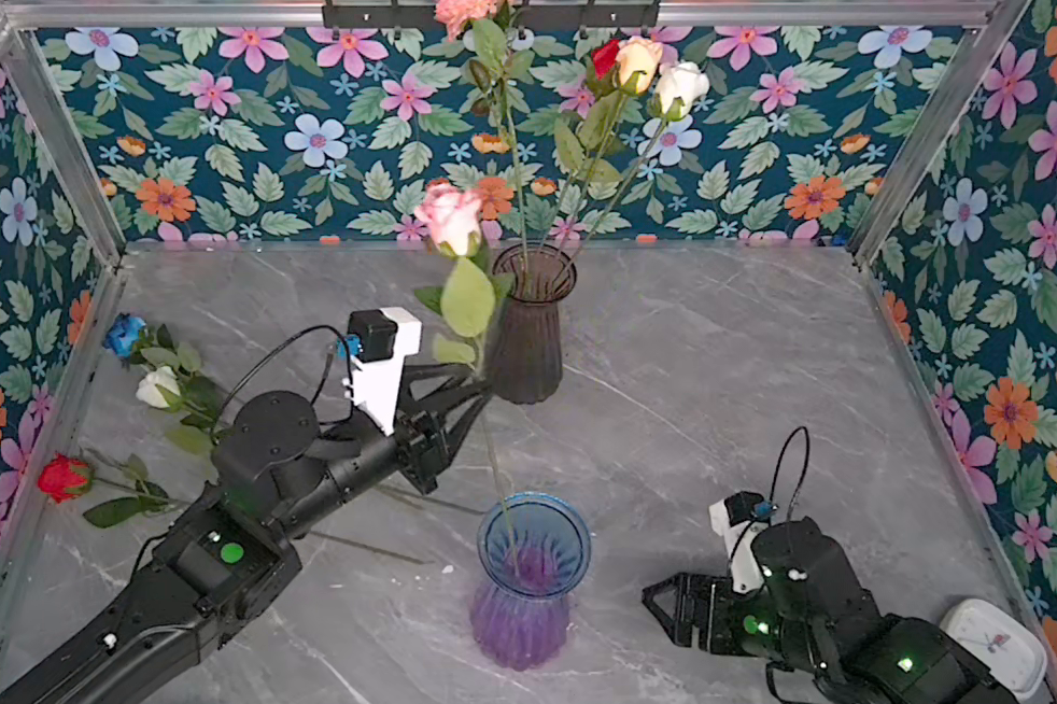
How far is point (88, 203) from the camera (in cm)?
116.1
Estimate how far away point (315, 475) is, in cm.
55.4
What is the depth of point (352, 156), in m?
1.133
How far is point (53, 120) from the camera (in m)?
1.046
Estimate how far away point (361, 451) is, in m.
0.598
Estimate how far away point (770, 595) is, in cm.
64.6
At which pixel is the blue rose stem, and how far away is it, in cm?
(127, 337), 105.7 cm
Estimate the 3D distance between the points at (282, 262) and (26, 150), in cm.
37.4
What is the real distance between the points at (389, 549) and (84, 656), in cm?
47.5
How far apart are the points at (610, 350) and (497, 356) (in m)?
0.197
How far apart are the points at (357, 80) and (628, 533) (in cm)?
66.7
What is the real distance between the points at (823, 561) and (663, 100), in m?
0.456
